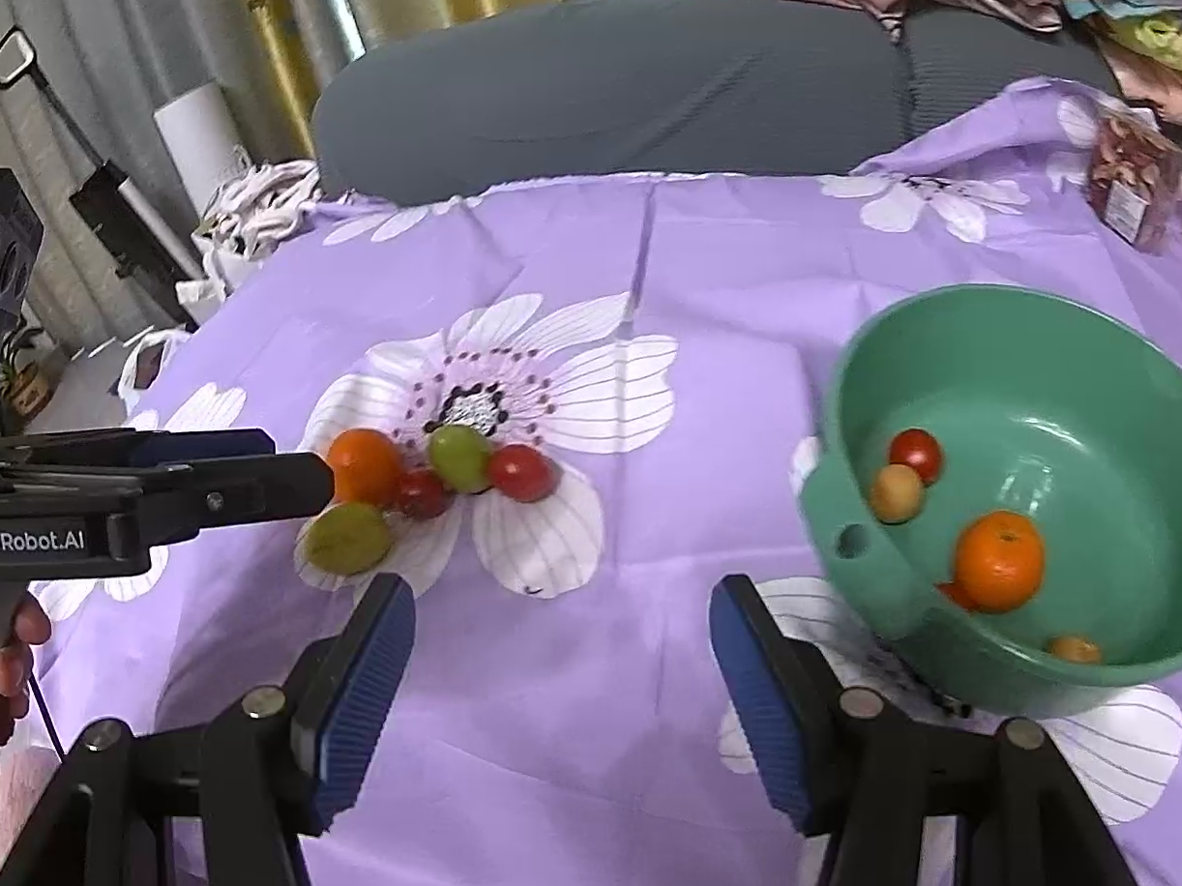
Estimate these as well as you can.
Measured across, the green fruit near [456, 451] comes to 3 cm.
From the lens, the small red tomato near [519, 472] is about 29 cm away.
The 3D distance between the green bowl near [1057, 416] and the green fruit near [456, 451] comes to 32 cm.
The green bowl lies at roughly 23 cm from the camera.
